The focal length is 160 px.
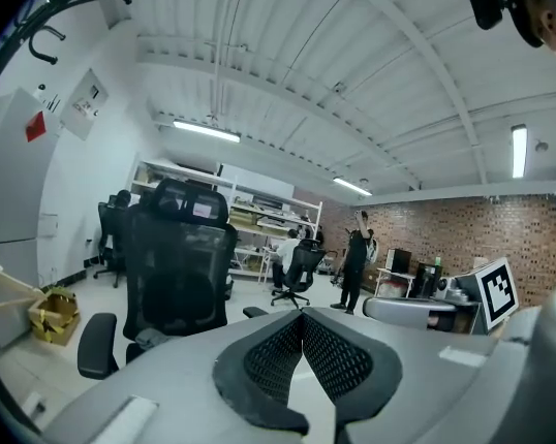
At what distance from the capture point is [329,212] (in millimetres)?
5721

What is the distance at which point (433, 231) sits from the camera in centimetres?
221.5

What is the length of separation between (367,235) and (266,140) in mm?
2580

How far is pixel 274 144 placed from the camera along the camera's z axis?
304.6cm

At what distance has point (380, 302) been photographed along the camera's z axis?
13.7cm

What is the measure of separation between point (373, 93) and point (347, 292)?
2734 mm

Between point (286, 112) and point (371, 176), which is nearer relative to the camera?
point (286, 112)

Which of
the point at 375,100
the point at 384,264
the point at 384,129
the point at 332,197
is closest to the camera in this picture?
the point at 375,100

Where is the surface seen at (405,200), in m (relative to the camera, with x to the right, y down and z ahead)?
(2.920, -0.528, 2.914)

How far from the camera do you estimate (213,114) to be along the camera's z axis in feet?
7.806

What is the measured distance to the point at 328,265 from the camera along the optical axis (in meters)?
4.672

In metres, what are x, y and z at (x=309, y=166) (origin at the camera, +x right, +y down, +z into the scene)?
(0.708, -1.284, 3.452)

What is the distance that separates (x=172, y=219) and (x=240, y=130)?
283.1 cm

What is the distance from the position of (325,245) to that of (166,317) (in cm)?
536.8

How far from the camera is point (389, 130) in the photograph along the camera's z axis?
5.746ft

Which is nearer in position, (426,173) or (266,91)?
(266,91)

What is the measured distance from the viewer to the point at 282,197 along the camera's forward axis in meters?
3.208

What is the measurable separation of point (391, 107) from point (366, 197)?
3.085m

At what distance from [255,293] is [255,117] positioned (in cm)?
285.9

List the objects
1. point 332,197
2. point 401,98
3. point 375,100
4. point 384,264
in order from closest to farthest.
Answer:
point 401,98
point 375,100
point 384,264
point 332,197

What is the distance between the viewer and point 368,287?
3289 mm

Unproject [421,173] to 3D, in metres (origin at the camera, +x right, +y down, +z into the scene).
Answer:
(2.865, -1.029, 2.359)

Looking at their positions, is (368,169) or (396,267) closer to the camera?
(396,267)
